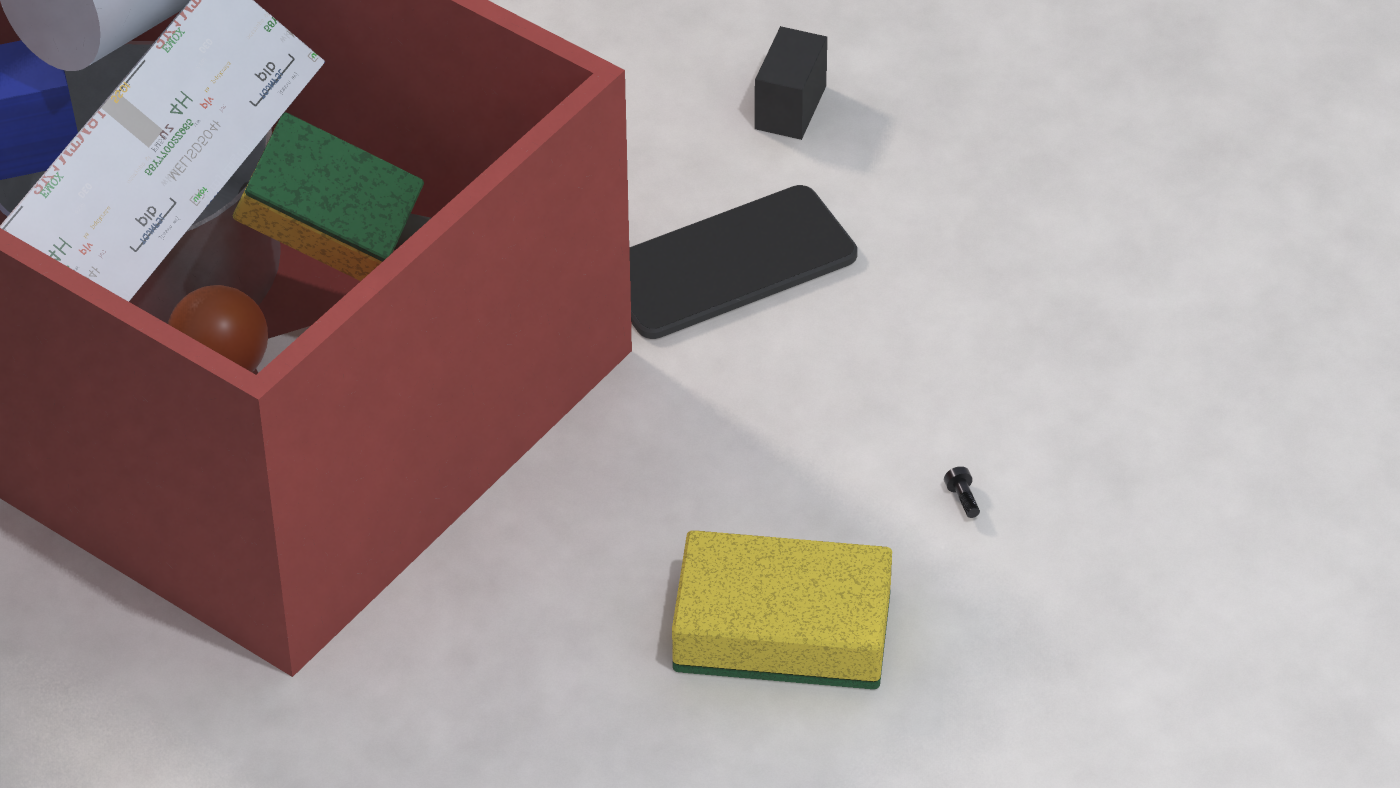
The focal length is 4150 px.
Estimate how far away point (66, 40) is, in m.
2.27
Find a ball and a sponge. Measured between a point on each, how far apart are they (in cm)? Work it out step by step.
Ball: at (224, 323), depth ≈ 230.0 cm
Sponge: at (328, 198), depth ≈ 225.5 cm
Offset in the image plane ≈ 9.1 cm
Depth offset = 230.0 − 225.5 = 4.5 cm
Total distance = √(offset in the image plane² + depth offset²) = √(9.1² + 4.5²) = 10.2 cm
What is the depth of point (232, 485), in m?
2.14
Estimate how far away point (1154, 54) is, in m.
2.56
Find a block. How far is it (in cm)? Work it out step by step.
Position in the image: (790, 82)
Edges: (779, 134), (802, 31)
Span in the image = √((802 − 779)² + (134 − 31)²) = 106 px
Actual span ≈ 6.4 cm
Distance from the camera = focal length × actual span / span in the image = 4150 × 6.4 / 106 = 250.6 cm
